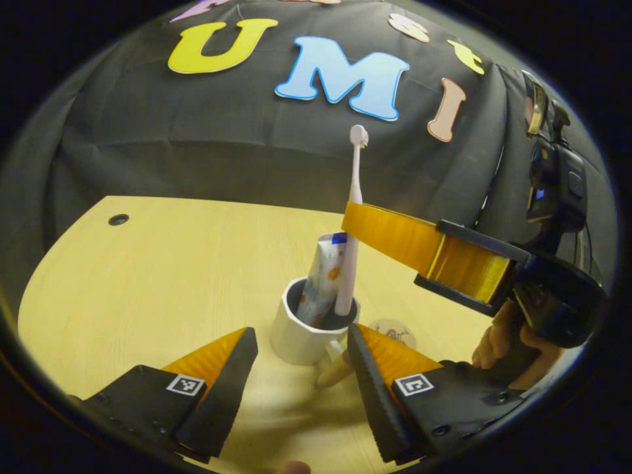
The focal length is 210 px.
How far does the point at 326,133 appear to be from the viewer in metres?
0.58

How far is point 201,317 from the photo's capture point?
0.27m

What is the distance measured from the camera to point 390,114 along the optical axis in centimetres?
56.8

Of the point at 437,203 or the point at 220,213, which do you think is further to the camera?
the point at 437,203

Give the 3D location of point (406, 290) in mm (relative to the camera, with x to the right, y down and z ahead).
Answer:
(227, 149, 474)

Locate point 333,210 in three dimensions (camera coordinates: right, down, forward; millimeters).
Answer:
(64, -106, 752)

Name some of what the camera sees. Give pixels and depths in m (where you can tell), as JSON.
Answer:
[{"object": "yellow wooden desk", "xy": [147, 276], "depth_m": 0.296}, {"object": "round coaster", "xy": [394, 331]}, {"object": "pale toothbrush", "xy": [356, 170]}, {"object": "white cup", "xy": [291, 342], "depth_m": 0.217}, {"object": "toothpaste tube", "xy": [324, 276]}]

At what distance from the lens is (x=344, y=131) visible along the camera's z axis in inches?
23.15

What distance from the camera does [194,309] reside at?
28.1 centimetres

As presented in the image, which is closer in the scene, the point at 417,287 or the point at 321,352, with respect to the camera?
the point at 321,352

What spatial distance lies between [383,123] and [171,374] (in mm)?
791

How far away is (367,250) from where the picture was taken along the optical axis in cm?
59.8

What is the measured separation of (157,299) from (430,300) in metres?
0.60

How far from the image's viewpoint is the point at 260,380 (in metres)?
0.21

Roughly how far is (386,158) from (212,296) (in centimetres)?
70.1

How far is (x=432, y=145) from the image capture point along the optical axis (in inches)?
25.80

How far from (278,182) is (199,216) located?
0.916ft

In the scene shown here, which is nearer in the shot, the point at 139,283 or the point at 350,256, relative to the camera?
the point at 350,256
